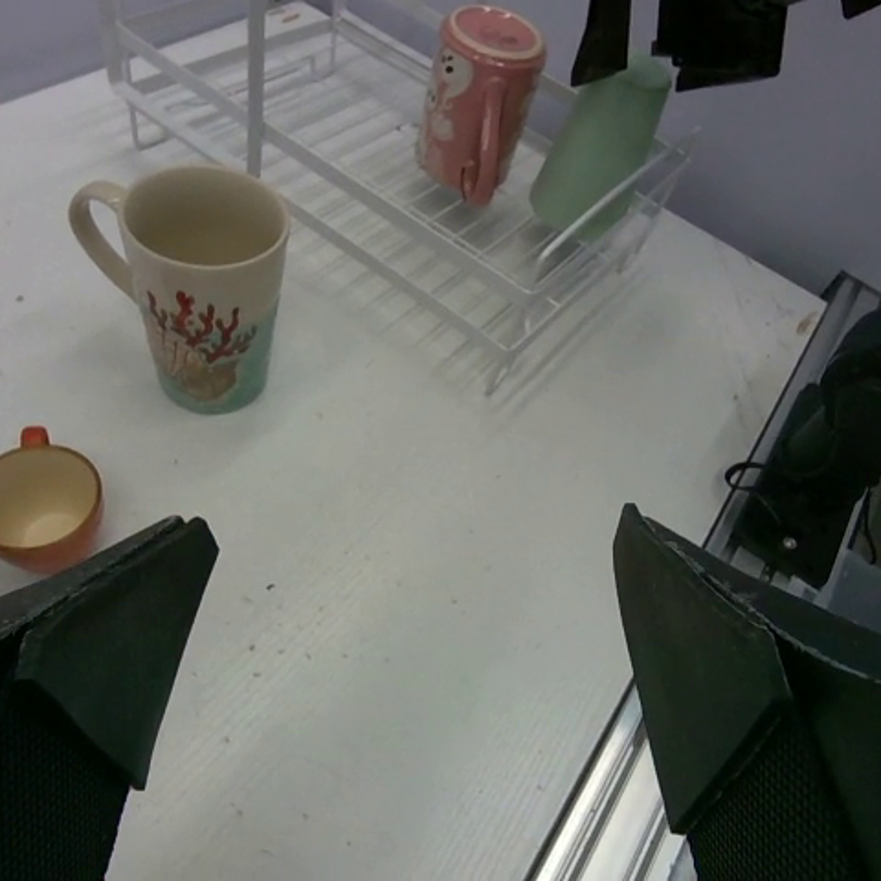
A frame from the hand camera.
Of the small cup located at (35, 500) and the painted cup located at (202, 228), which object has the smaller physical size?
the small cup

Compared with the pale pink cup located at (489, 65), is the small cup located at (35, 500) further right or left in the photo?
left

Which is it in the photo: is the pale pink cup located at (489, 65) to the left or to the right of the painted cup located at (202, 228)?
right

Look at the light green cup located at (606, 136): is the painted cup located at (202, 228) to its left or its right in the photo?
left

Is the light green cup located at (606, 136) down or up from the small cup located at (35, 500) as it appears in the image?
up

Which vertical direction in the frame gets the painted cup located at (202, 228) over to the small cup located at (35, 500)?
down

